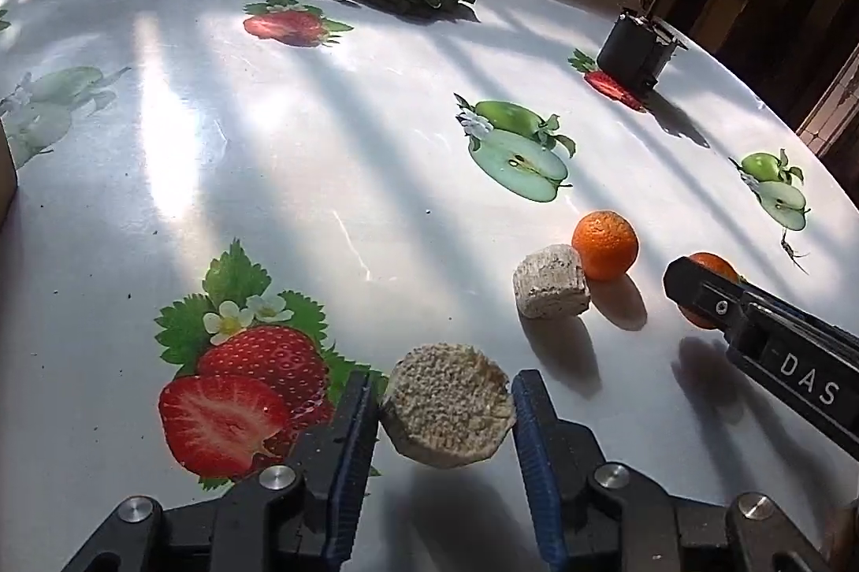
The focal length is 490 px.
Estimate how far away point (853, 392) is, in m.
0.083
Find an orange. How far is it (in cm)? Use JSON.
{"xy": [606, 243], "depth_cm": 20.1}
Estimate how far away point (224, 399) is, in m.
0.132
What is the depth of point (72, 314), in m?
0.129
